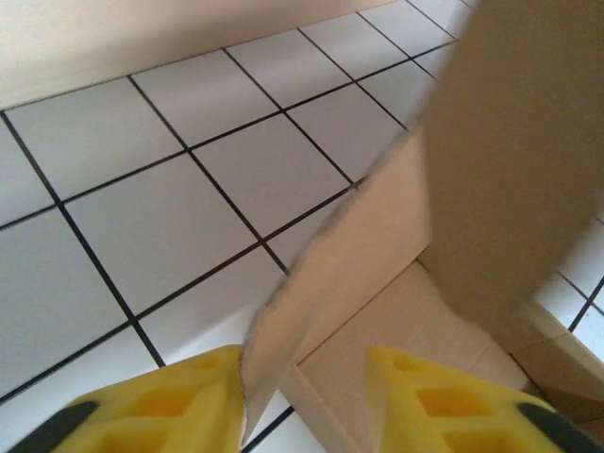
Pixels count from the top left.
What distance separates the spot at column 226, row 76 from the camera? 0.355 m
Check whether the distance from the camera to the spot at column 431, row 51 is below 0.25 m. Nope
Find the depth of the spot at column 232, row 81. 0.354 m
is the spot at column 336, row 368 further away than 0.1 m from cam Yep
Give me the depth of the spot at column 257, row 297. 0.252 m
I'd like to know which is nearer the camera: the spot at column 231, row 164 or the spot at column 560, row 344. The spot at column 560, row 344
